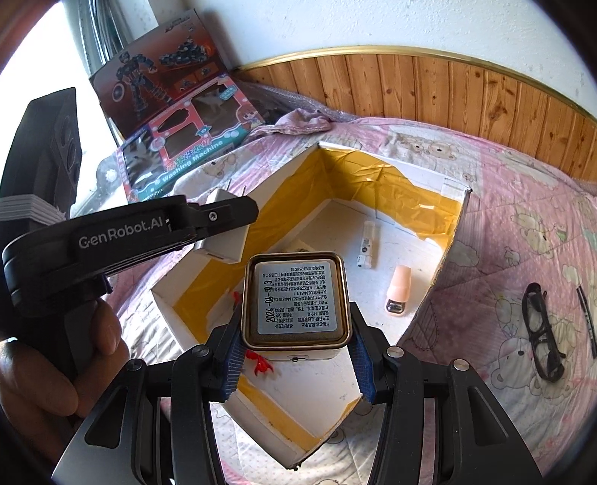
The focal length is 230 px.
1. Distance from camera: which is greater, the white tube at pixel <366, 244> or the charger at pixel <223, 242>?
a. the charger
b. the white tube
b
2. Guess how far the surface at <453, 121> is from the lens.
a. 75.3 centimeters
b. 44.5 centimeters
b
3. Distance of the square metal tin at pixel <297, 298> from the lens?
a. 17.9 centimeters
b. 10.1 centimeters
b
